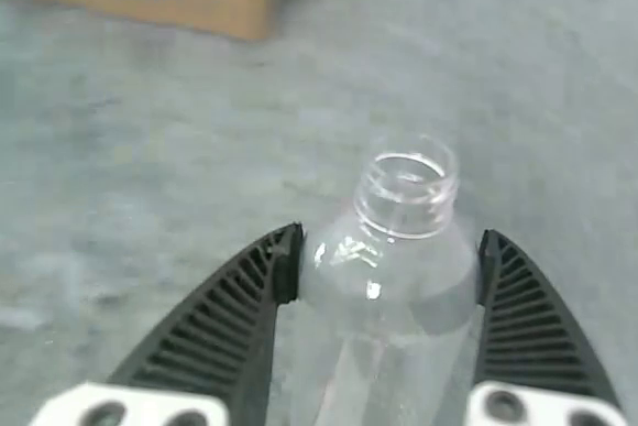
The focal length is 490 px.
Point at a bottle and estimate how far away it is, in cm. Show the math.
Pixel: (389, 272)
Endpoints: (301, 278), (475, 285)
Span in pixels = √((475 - 301)² + (285 - 278)²) = 174 px
True span ≈ 4.4 cm
Depth = focal length · true span / span in pixels = 490 · 4.4 / 174 = 12.4 cm
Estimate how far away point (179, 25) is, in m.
0.269
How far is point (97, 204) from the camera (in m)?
0.242
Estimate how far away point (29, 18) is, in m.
0.264
